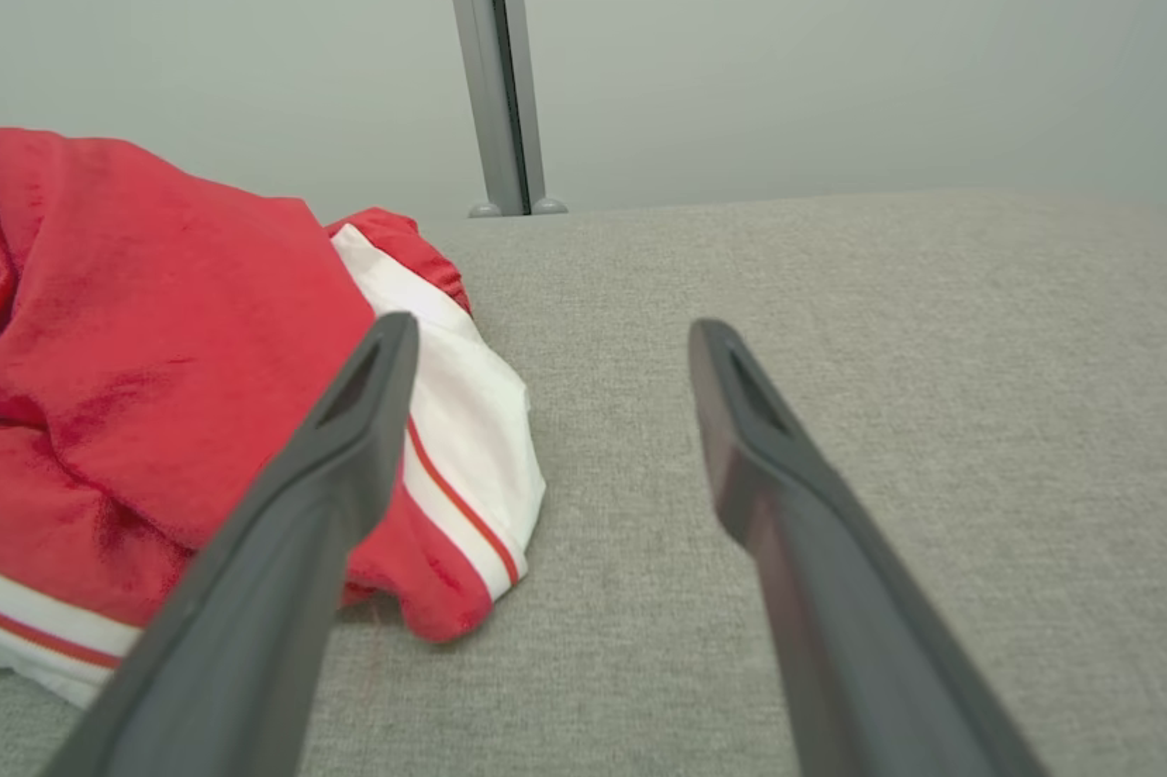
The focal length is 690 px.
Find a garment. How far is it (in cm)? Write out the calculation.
Position in the image: (87, 348)
Edges: (44, 686), (179, 170)
Size in pixels = sqrt((179 - 44)^2 + (686 - 170)^2) = 533 px
Real size ≈ 16.1 cm
Distance from the camera = focal length * real size / size in pixels = 690 * 16.1 / 533 = 20.8 cm
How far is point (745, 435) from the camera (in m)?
0.08
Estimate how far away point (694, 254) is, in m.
0.36
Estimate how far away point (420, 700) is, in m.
0.18
